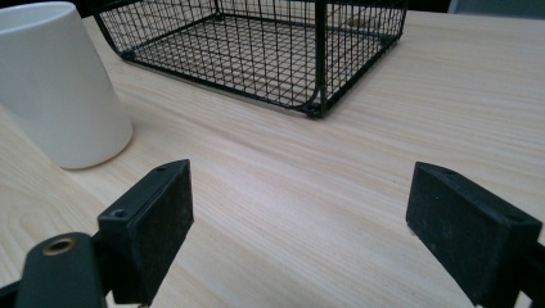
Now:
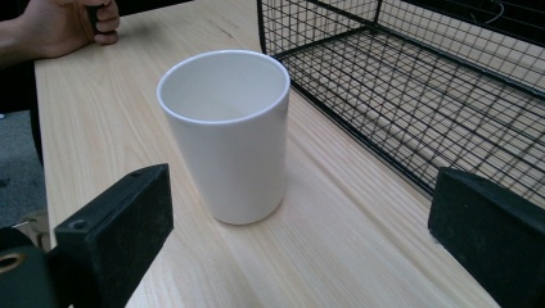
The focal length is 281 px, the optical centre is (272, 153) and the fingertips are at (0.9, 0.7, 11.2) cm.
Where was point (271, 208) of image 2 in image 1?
[121, 146]
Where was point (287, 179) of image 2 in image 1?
[137, 126]
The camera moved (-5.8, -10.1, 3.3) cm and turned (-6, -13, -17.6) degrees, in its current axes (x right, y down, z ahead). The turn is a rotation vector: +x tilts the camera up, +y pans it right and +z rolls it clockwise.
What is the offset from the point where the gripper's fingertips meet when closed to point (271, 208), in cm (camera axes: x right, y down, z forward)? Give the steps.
Same point in image 1: (121, 146)
Lens distortion: small
With the camera's turn undone = (121, 146) rotated by (6, 13, 17.6) degrees = (205, 86)
Shift in y = 86 - 208 = -122 px
Pixels from centre = 86 - 153 = -67 px
Depth = (focal length · move down - pixels from centre · move ahead) / shift = (281 · (-10.1) - (-67) · 3.3) / (-122) = (-2838.1 - (-221.1)) / (-122) = -2617 / (-122) = 21.5 cm
Right of the camera = (x - centre x) · depth / focal length = (271 - 272) · 21.5 / 281 = -0.1 cm
Down from the camera = (y - centre y) · depth / focal length = (208 - 153) · 21.5 / 281 = 4.2 cm
Offset = (right, down, depth) - fingertips = (-0.1, 4.2, 21.5) - (0.9, 0.7, 11.2) = (-1.0, 3.5, 10.3) cm
Would the fingertips close on that exact spot? no
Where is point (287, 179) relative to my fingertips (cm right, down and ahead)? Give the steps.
Same point in image 1: (137, 126)
Lens distortion: small
With the camera's turn undone = (137, 126) rotated by (6, 13, 17.6) degrees = (224, 71)
Shift in y = 71 - 179 = -108 px
Pixels from centre = 71 - 153 = -82 px
Depth = (focal length · move down - pixels from centre · move ahead) / shift = (281 · (-10.1) - (-82) · 3.3) / (-108) = (-2838.1 - (-270.6)) / (-108) = -2567.5 / (-108) = 23.8 cm
Right of the camera = (x - centre x) · depth / focal length = (287 - 272) · 23.8 / 281 = 1.3 cm
Down from the camera = (y - centre y) · depth / focal length = (179 - 153) · 23.8 / 281 = 2.2 cm
Offset = (right, down, depth) - fingertips = (1.3, 2.2, 23.8) - (0.9, 0.7, 11.2) = (0.4, 1.5, 12.6) cm
Would the fingertips close on that exact spot? no
